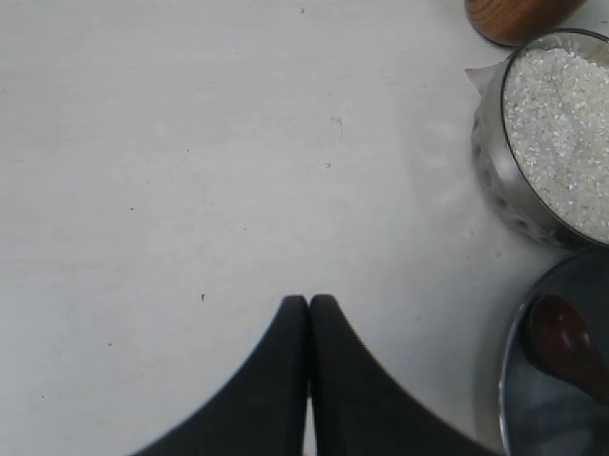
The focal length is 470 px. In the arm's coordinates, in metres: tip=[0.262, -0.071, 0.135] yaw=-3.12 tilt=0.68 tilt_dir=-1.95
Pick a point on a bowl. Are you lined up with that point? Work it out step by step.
Bowl: pixel (512, 195)
Going straight down, the gripper lands at: (225, 330)
Error right in the image ~ 0.153 m
Error up in the image ~ 0.075 m
Image right, in the arm's axes = (cos(yaw), sin(yaw)) = (cos(-3.12), sin(-3.12)) = (-1.000, -0.022)
Image up, in the arm's axes = (-sin(yaw), cos(yaw)) = (0.022, -1.000)
Move = error right * image right + error up * image up = 0.153 * (-1.000, -0.022) + 0.075 * (0.022, -1.000) = (-0.151, -0.078) m
New position = tip + move = (0.262, -0.071) + (-0.151, -0.078) = (0.111, -0.149) m
Distance to move = sqrt((-0.151)**2 + (-0.078)**2) = 0.170 m
Lined up (within 0.02 m)? 0.170 >= 0.02, so no
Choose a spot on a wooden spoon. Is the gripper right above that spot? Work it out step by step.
Wooden spoon: pixel (561, 344)
Going straight down, the gripper lands at: (225, 330)
Error right in the image ~ 0.198 m
Error up in the image ~ -0.007 m
Image right, in the arm's axes = (cos(yaw), sin(yaw)) = (cos(-3.12), sin(-3.12)) = (-1.000, -0.022)
Image up, in the arm's axes = (-sin(yaw), cos(yaw)) = (0.022, -1.000)
Move = error right * image right + error up * image up = 0.198 * (-1.000, -0.022) + (-0.007) * (0.022, -1.000) = (-0.198, 0.003) m
New position = tip + move = (0.262, -0.071) + (-0.198, 0.003) = (0.064, -0.068) m
Distance to move = sqrt((-0.198)**2 + 0.003**2) = 0.198 m
Lined up (within 0.02 m)? 0.198 >= 0.02, so no
